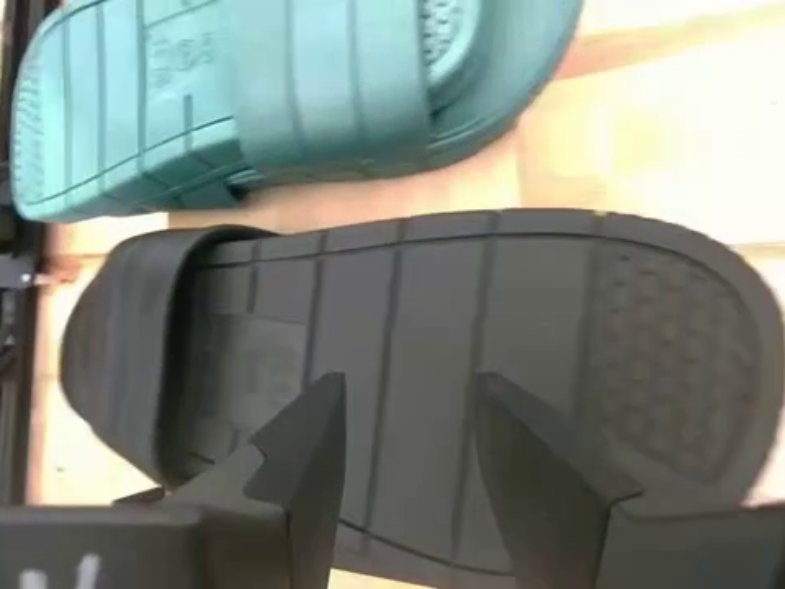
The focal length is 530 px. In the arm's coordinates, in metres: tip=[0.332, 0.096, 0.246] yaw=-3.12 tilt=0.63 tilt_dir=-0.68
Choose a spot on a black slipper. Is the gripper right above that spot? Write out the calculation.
Black slipper: at (419, 342)
Going straight down, the gripper lands at: (488, 366)
Gap right in the image ≈ -0.022 m
Gap up in the image ≈ 0.006 m
Image right, in the arm's axes = (cos(yaw), sin(yaw)) = (cos(-3.12), sin(-3.12)) = (-1.000, -0.022)
Image up, in the arm's axes = (-sin(yaw), cos(yaw)) = (0.022, -1.000)
Move = gap right × image right + gap up × image up = -0.022 × (-1.000, -0.022) + 0.006 × (0.022, -1.000) = (0.022, -0.006) m
Goal = tip + move = (0.332, 0.096) + (0.022, -0.006) = (0.354, 0.090) m
Distance to move = √(0.022² + (-0.006)²) = 0.023 m
Lined up (within 0.02 m)? 0.023 ≥ 0.02, so no
